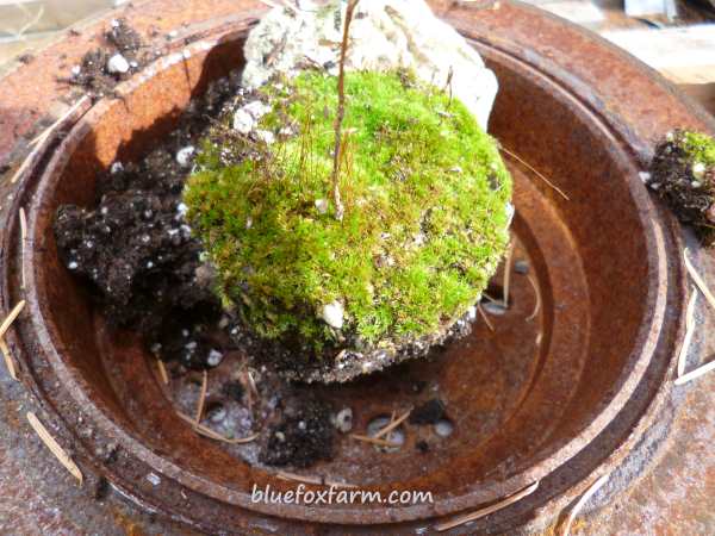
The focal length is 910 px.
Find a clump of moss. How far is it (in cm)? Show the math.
Pixel: (380, 229)
Opposite edges: (192, 226), (509, 198)
Size in the image = √((509 - 192)² + (226 - 198)²) = 318 px
Physical size ≈ 8.5 cm
Distance = focal length × physical size / size in the image = 910 × 8.5 / 318 = 24.3 cm
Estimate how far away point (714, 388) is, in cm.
23.9
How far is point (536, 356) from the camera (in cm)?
30.1
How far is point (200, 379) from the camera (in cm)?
29.7
